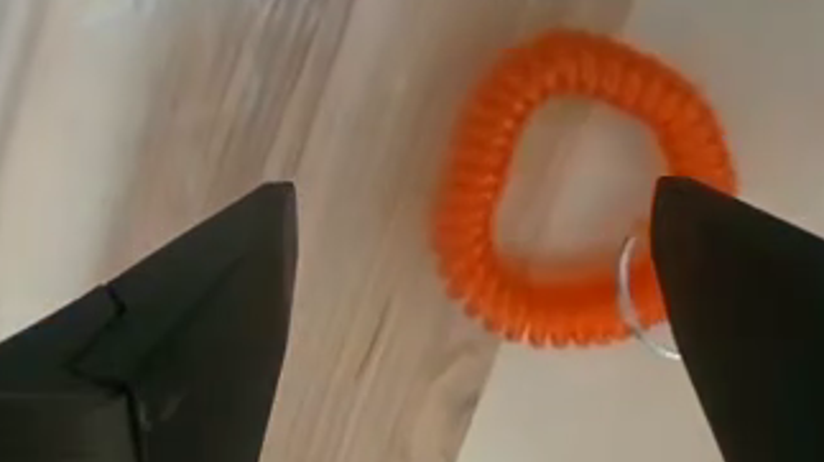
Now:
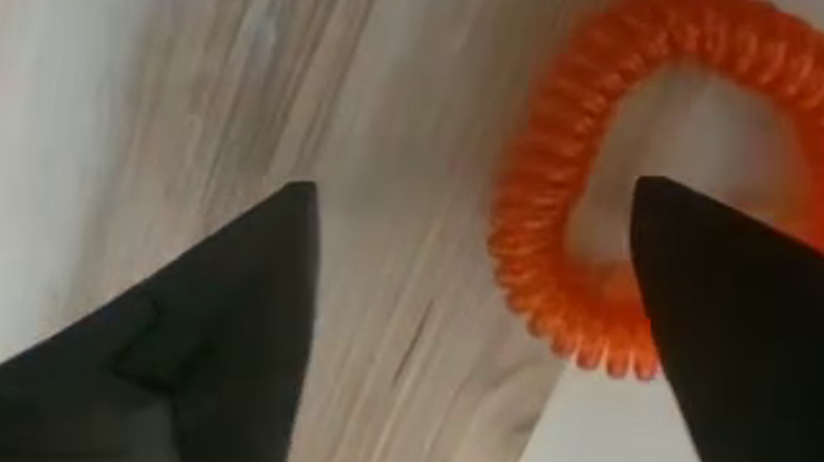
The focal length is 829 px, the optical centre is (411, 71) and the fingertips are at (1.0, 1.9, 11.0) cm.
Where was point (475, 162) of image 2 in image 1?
[419, 177]
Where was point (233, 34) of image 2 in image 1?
[225, 86]
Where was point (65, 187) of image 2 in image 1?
[86, 217]
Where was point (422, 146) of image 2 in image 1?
[376, 167]
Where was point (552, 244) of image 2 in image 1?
[482, 241]
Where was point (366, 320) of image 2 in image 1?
[335, 316]
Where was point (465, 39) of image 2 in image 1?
[406, 82]
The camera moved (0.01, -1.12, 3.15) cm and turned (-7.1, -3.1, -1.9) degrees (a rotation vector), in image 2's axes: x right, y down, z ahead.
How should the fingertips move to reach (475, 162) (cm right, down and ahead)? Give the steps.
In image 1: (419, 177)
Lens distortion: small
Without the rotation = (419, 177) rotated by (7.1, 3.1, 1.9) degrees = (462, 75)
Parallax in y = 75 - 162 = -87 px
Pixels from centre = 75 - 71 = 4 px
Depth = (focal length * move down - pixels from centre * move ahead) / parallax = (829 * (-1.12) - 4 * 3.15) / (-87) = (-928.48 - 12.6) / (-87) = -941.08 / (-87) = 10.8 cm
Right of the camera = (x - centre x) * depth / focal length = (475 - 411) * 10.8 / 829 = 0.8 cm
Down from the camera = (y - centre y) * depth / focal length = (162 - 71) * 10.8 / 829 = 1.2 cm
From the fingertips = (right, down, depth) - fingertips = (0.8, 1.2, 10.8) - (1.0, 1.9, 11.0) = (-0.2, -0.7, -0.2) cm
Is that point where the fingertips would close? yes
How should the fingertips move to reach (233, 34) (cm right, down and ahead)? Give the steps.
In image 1: (225, 86)
Lens distortion: small
Without the rotation = (225, 86) rotated by (7.1, 3.1, 1.9) degrees = (272, -22)
Parallax in y = -22 - 34 = -56 px
Pixels from centre = -22 - 71 = -93 px
Depth = (focal length * move down - pixels from centre * move ahead) / parallax = (829 * (-1.12) - (-93) * 3.15) / (-56) = (-928.48 - (-292.95)) / (-56) = -635.53 / (-56) = 11.3 cm
Right of the camera = (x - centre x) * depth / focal length = (233 - 411) * 11.3 / 829 = -2.4 cm
Down from the camera = (y - centre y) * depth / focal length = (34 - 71) * 11.3 / 829 = -0.5 cm
From the fingertips = (right, down, depth) - fingertips = (-2.4, -0.5, 11.3) - (1.0, 1.9, 11.0) = (-3.4, -2.4, 0.3) cm
Is that point where the fingertips would close? no
